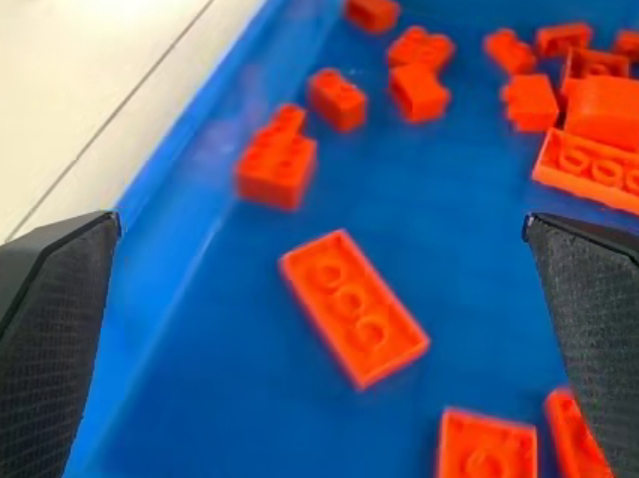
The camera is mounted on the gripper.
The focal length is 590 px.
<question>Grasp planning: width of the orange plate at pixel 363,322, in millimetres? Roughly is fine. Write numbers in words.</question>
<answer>Thirty millimetres</answer>
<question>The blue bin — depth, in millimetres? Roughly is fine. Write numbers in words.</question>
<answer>Two hundred millimetres</answer>
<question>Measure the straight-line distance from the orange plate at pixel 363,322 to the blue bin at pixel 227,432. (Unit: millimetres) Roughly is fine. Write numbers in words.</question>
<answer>Sixty-one millimetres</answer>
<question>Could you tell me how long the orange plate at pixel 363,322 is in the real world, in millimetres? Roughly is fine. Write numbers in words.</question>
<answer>Fifty-nine millimetres</answer>
